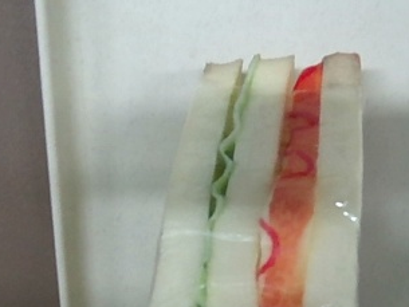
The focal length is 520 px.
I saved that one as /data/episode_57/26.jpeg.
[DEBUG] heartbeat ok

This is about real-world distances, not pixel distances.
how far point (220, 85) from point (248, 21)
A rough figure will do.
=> 0.03 m
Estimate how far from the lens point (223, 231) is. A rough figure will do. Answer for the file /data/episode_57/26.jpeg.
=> 0.12 m
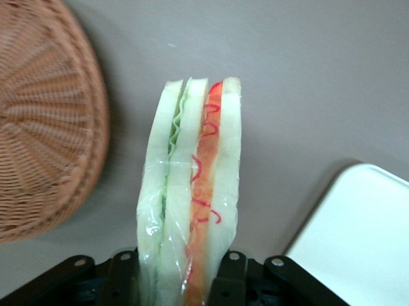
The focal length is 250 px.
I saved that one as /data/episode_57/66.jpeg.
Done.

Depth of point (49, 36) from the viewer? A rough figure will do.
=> 0.25 m
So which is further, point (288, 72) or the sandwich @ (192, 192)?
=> Point (288, 72)
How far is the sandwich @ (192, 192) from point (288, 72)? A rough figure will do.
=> 0.22 m
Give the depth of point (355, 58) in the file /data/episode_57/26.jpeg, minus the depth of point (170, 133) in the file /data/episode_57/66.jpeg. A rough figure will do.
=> 0.03 m
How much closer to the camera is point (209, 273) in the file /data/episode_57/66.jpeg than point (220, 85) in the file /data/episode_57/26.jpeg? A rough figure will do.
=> 0.06 m
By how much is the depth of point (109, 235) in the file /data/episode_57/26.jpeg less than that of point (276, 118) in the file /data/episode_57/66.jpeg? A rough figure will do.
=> 0.09 m
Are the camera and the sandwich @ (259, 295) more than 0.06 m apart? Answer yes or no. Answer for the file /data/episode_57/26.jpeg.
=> Yes
